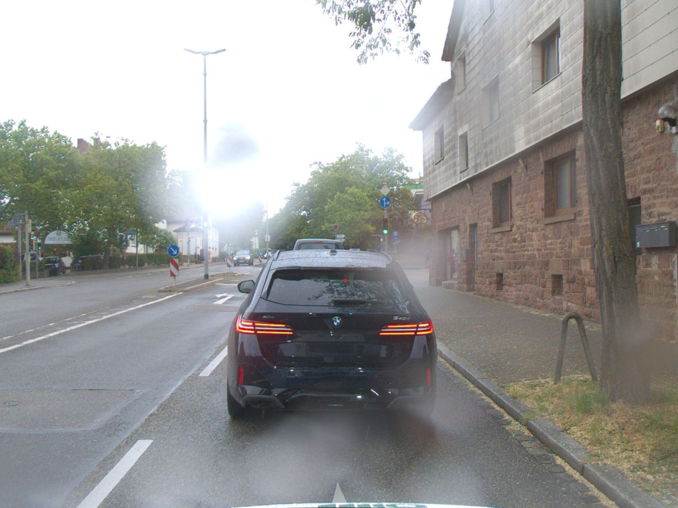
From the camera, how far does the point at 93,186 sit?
53.4 meters

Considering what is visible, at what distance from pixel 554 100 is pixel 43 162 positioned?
4981 centimetres

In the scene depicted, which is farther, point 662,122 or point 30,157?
point 30,157

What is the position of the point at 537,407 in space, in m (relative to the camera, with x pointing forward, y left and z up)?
(6.15, -1.78, -1.32)

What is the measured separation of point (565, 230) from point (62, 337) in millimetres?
9905

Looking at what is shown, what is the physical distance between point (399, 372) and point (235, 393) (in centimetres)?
130

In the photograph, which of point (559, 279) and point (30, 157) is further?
point (30, 157)

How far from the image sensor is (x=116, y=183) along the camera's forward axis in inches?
2149

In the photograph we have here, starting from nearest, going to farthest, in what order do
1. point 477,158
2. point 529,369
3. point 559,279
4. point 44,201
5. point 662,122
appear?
point 529,369 → point 662,122 → point 559,279 → point 477,158 → point 44,201

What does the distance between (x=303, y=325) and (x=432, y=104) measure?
19.8m

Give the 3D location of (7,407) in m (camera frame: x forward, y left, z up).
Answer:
(6.53, 3.16, -1.40)

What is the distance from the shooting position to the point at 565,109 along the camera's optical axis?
13435 mm

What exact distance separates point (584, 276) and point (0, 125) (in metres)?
54.6

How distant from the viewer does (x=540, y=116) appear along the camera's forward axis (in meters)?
14.7

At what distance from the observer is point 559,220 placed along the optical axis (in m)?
14.4

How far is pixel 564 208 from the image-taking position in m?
14.8

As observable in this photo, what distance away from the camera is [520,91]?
16044 millimetres

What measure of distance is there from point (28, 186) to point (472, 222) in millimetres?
42374

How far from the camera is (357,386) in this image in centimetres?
540

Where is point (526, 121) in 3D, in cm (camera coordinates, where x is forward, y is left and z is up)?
(1575, -431, 291)

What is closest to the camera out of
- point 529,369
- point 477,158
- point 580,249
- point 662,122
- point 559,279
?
point 529,369

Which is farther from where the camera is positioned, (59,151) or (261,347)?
(59,151)

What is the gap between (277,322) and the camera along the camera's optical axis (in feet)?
18.0
